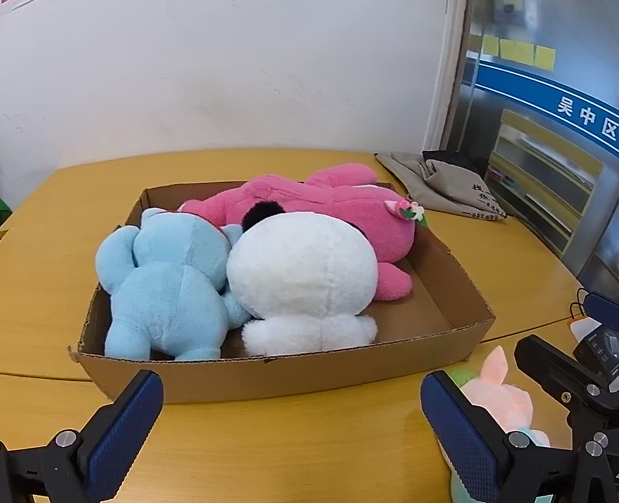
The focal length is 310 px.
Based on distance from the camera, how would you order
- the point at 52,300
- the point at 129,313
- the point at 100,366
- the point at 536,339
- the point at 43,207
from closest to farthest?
the point at 536,339, the point at 100,366, the point at 129,313, the point at 52,300, the point at 43,207

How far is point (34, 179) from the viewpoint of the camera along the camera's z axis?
77.0 cm

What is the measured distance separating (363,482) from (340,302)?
18.2cm

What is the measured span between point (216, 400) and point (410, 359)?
211mm

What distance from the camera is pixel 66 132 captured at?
0.736m

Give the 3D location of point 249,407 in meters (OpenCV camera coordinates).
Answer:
(-0.061, 0.160, 0.287)

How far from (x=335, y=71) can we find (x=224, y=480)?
3.372 feet

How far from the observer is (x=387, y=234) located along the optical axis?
430 mm

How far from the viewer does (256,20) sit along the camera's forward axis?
71.9 centimetres

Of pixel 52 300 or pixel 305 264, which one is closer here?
pixel 305 264

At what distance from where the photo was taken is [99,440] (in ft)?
0.189

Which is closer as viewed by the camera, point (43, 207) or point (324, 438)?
point (324, 438)

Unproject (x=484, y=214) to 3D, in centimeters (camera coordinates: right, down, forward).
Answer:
(47.0, -10.9, 74.0)

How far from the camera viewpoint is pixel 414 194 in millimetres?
728

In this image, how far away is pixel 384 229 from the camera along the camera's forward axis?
0.428m

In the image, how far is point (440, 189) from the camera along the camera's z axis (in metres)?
0.753

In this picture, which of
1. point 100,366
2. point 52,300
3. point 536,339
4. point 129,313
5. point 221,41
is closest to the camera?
point 536,339

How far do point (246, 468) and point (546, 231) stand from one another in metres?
0.941

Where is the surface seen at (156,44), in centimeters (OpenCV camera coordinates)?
(-43.3, -62.3, 68.5)

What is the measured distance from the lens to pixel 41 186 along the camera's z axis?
682mm

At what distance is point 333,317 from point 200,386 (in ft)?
0.472

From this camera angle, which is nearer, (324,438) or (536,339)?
(536,339)

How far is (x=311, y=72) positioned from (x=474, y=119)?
61.7 cm
